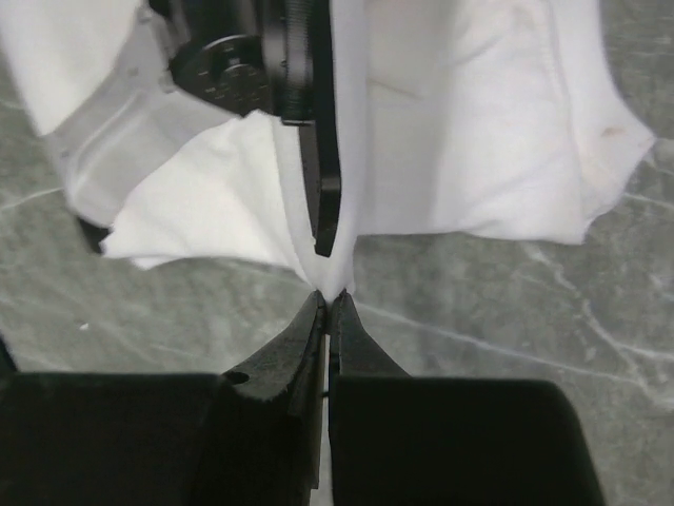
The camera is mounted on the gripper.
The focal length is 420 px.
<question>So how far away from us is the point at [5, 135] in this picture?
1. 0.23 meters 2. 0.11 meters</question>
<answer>1</answer>
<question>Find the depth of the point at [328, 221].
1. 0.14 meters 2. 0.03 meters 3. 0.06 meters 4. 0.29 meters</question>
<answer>1</answer>
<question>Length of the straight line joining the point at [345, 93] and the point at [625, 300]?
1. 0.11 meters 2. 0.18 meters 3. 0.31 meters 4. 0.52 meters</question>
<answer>2</answer>
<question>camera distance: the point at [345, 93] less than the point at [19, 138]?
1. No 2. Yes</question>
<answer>2</answer>
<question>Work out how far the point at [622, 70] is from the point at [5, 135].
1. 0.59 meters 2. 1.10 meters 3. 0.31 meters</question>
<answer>3</answer>
